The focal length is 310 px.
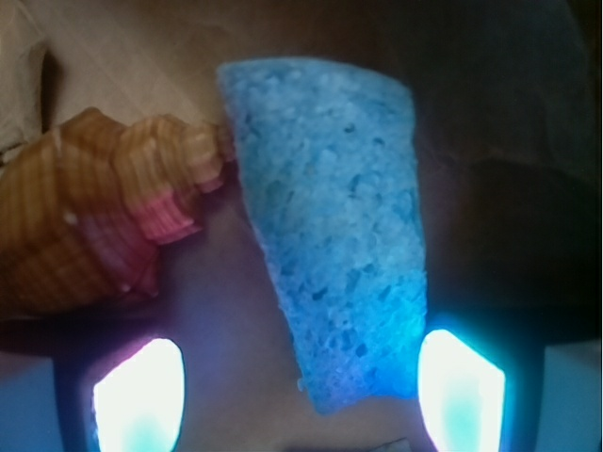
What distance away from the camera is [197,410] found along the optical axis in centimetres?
8.1

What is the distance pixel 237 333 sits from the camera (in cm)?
7.9

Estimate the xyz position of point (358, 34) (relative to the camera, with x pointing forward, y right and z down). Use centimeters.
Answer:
(7.5, 1.8, -4.9)

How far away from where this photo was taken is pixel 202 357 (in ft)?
0.26

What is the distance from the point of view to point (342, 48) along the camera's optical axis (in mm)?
75

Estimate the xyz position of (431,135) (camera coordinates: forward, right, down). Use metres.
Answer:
(0.078, 0.037, -0.024)

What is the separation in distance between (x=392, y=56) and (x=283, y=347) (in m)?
0.08

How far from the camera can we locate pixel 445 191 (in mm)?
79

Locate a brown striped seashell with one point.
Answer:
(94,227)

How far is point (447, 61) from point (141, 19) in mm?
76

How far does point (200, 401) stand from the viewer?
8.0 cm

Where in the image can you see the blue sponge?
[334, 227]

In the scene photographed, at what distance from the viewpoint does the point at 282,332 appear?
0.261 ft

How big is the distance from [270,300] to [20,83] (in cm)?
7.8

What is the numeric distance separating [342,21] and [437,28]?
24 mm

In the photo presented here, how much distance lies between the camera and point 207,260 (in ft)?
0.25
